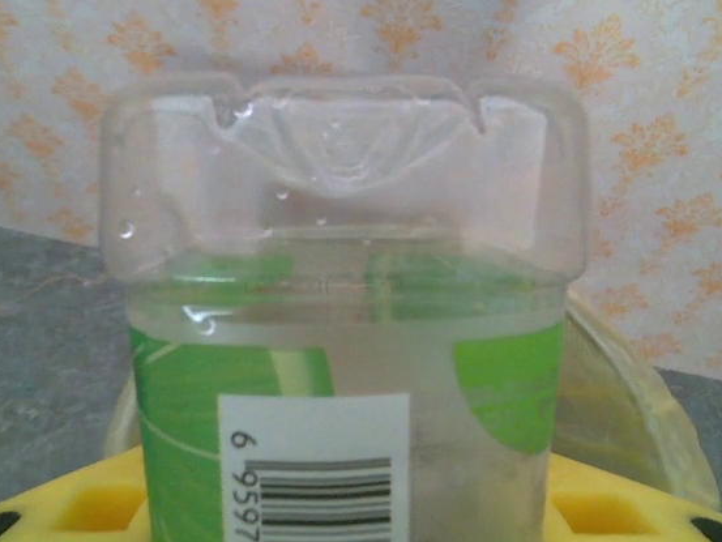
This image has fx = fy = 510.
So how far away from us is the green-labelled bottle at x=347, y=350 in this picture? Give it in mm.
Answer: 50 mm
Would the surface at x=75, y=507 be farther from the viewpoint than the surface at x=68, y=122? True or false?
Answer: False
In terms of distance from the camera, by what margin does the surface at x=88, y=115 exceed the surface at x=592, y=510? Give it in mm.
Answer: 416 mm
